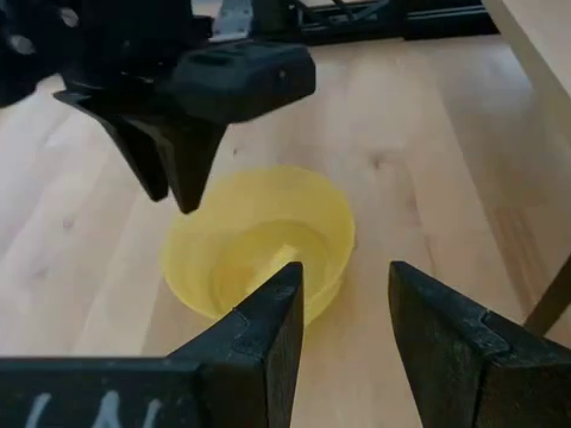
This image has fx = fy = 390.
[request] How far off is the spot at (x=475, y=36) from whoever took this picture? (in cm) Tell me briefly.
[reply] Around 43.4 cm.
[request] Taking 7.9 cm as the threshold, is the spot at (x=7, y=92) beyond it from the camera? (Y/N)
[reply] Y.
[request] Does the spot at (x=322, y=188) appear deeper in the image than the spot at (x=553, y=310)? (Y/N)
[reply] Y.
